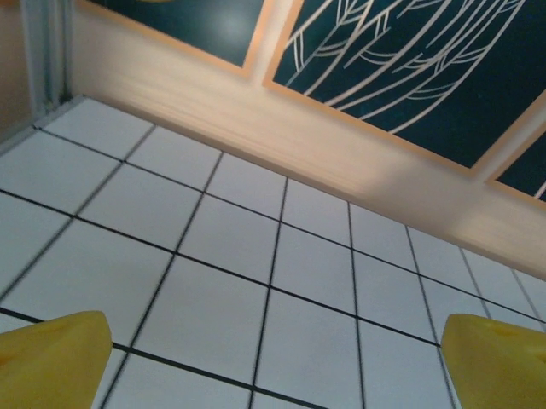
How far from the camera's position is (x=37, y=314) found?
0.806ft

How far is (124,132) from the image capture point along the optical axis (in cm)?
43.2

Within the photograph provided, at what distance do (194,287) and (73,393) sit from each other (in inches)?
9.21

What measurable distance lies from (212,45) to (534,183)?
19.14 inches

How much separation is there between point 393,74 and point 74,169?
386mm

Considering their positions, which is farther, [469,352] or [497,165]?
[497,165]

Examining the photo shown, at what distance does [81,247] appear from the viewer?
29.7cm

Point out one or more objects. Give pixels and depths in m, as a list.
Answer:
- back kerb (340,161): 0.497 m

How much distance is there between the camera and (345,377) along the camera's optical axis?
30.1 centimetres

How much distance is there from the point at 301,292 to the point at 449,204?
1.015ft

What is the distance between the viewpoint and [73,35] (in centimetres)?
43.1

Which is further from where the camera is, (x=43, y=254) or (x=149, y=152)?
(x=149, y=152)

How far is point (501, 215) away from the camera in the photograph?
518 millimetres

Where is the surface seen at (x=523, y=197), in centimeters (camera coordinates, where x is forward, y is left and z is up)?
(49.6, -37.4, 1.4)

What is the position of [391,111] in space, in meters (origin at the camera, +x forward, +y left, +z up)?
(0.443, -0.158, 0.126)

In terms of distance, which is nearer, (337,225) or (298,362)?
(298,362)

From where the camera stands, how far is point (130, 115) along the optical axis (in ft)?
1.521

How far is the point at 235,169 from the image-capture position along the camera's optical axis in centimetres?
46.3
